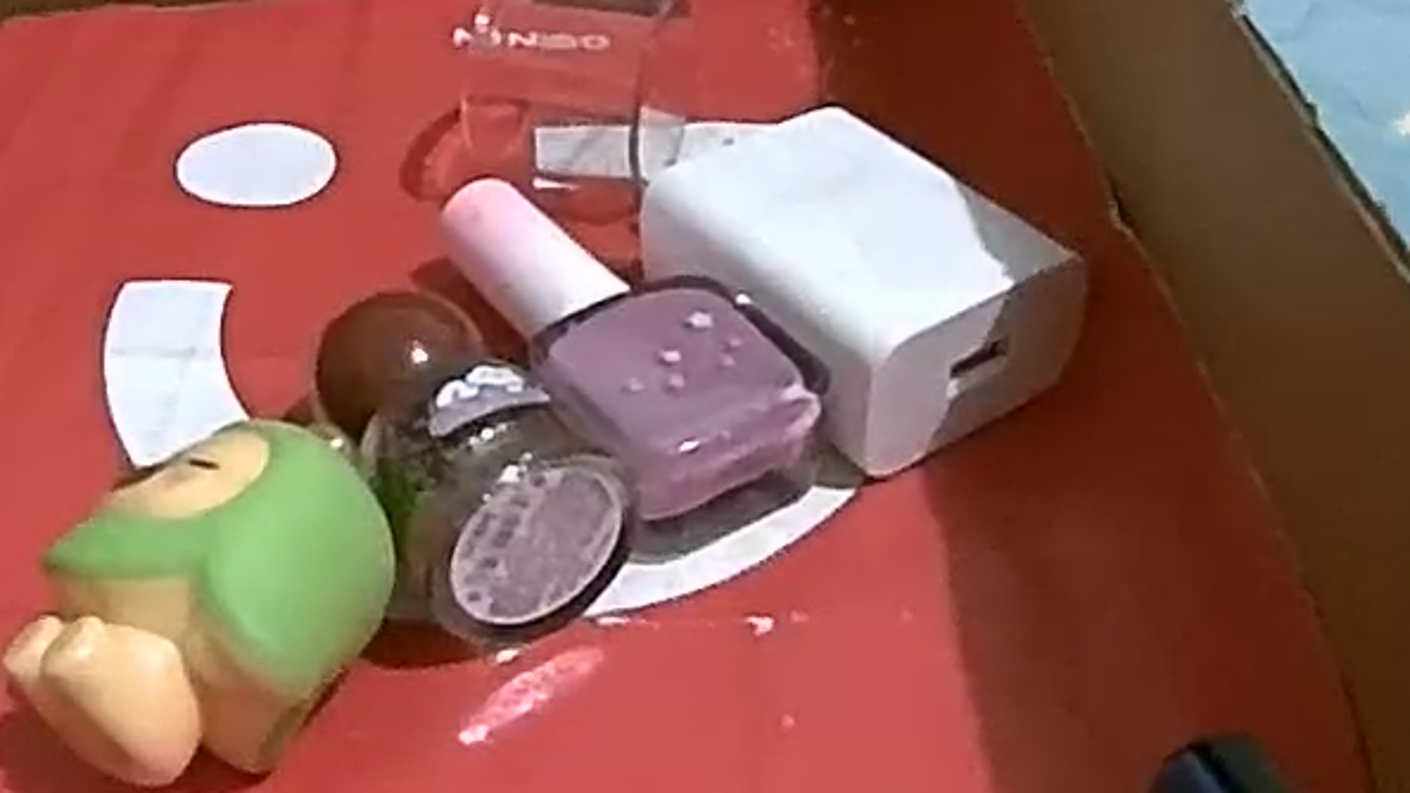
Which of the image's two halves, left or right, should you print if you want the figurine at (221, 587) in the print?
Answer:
left
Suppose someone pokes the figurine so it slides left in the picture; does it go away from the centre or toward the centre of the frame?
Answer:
away from the centre
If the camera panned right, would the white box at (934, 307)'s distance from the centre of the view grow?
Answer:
no
